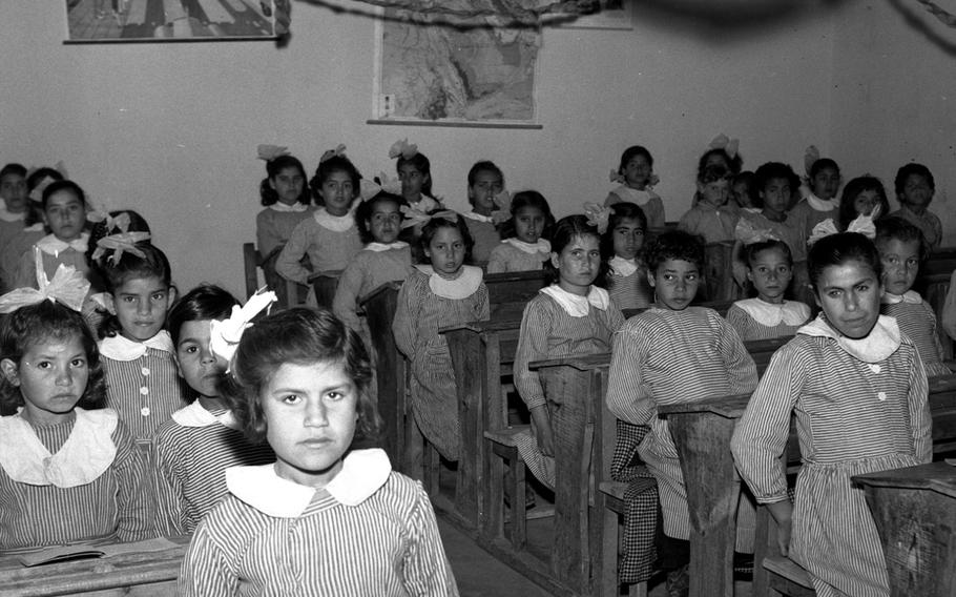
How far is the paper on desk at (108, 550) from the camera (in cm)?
206.8
